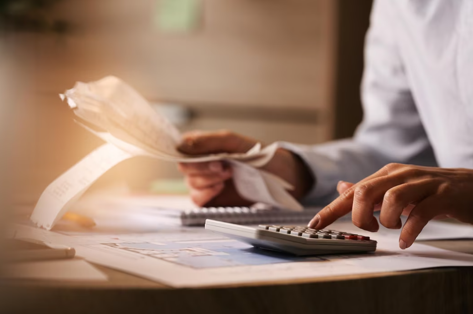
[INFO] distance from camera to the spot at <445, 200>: 83.8 centimeters
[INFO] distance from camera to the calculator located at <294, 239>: 77.0 centimeters
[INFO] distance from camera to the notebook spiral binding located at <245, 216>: 104.5 centimeters
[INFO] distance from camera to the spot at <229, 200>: 117.5 centimeters
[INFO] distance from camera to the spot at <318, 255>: 79.4 centimeters
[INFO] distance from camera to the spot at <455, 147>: 117.1 centimeters
